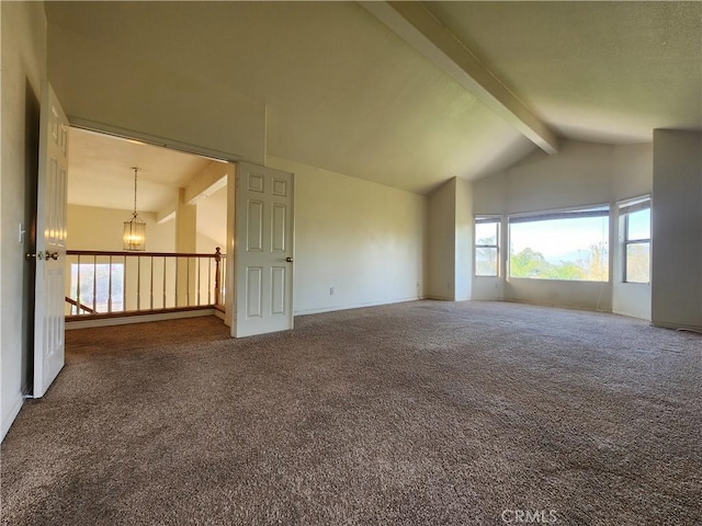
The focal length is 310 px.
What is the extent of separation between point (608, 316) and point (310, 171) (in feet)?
18.1

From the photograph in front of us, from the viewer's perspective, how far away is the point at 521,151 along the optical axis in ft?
20.7

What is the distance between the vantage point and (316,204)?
208 inches

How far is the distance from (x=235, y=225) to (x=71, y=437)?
2.37m

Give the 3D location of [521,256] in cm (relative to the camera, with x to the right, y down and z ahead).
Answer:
(373, -13, 673)

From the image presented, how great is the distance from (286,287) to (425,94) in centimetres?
318

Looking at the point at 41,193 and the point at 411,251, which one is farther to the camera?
the point at 411,251

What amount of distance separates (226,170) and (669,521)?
4.96 meters

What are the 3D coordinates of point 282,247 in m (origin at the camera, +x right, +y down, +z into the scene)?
(-0.86, -0.20, 3.87)

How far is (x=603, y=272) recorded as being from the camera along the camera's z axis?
5.59m

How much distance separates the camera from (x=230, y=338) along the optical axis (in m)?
3.49

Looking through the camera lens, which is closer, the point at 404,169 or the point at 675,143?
the point at 675,143

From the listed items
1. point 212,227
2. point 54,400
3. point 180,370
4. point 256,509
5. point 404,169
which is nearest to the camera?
point 256,509

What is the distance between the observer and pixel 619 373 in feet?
8.05

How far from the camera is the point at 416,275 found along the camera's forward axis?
7121 millimetres

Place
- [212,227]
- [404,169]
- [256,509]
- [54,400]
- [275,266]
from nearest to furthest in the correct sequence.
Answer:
[256,509] → [54,400] → [275,266] → [404,169] → [212,227]

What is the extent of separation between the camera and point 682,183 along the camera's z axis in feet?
13.5

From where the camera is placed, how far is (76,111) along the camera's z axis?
8.63 ft

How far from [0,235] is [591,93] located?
18.0ft

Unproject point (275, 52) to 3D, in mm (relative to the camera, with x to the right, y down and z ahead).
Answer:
(-757, -2128, 3104)

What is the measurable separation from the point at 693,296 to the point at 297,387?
5.20 m

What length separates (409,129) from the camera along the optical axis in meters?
4.84

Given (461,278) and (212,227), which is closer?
(461,278)
